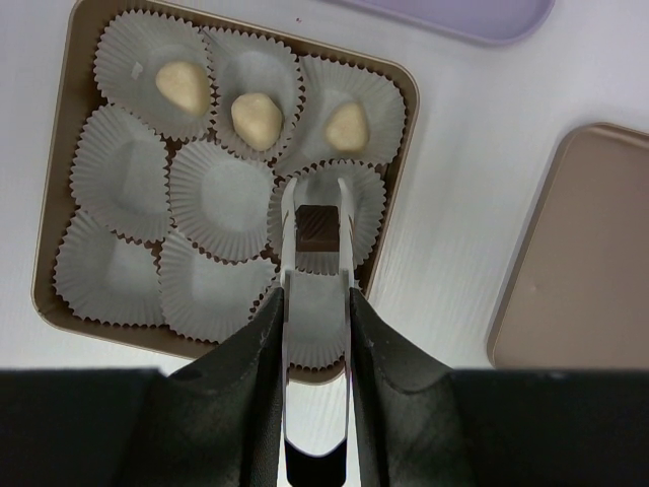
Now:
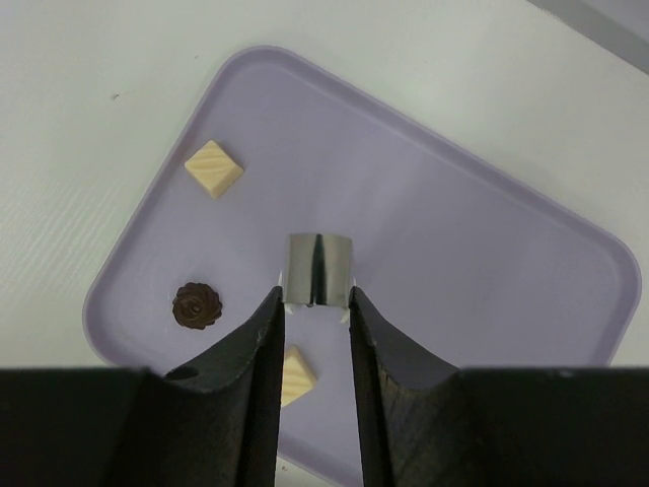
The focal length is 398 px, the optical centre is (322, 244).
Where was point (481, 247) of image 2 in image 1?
out of view
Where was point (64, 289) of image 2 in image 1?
out of view
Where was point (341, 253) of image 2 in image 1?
moved
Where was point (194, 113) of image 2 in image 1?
out of view
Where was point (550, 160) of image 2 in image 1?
out of view
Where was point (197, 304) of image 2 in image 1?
out of view
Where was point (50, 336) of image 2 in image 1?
out of view
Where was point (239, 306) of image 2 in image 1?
out of view
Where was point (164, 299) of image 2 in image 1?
out of view
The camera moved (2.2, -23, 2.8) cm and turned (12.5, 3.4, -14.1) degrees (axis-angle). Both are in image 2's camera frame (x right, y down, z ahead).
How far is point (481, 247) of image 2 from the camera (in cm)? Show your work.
Match in image 1: out of view, so can't triangulate
Depth by eye ≈ 26.1 cm
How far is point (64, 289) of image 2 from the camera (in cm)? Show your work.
Match in image 1: out of view, so can't triangulate
Depth by eye ≈ 24.5 cm
